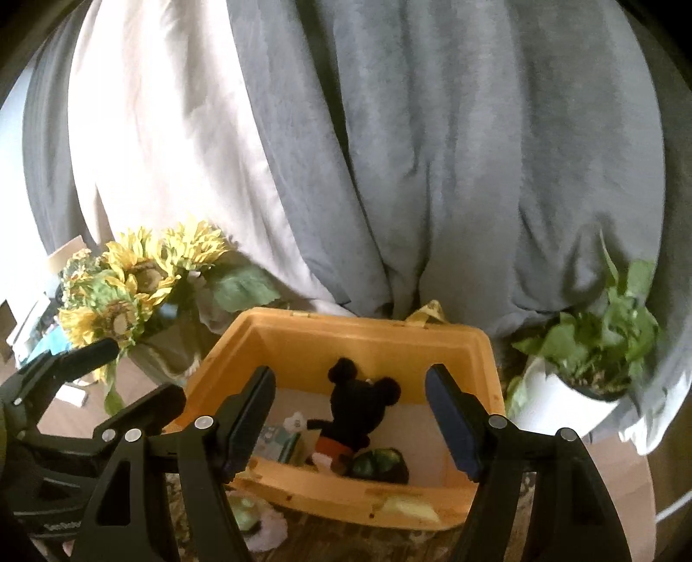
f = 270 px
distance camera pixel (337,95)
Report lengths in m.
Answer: 0.236 m
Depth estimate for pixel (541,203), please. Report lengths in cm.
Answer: 26.4 cm
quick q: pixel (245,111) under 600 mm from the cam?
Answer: Yes
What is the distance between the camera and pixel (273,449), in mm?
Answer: 266 mm
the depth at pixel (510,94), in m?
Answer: 0.152 m
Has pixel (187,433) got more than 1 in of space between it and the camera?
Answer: Yes
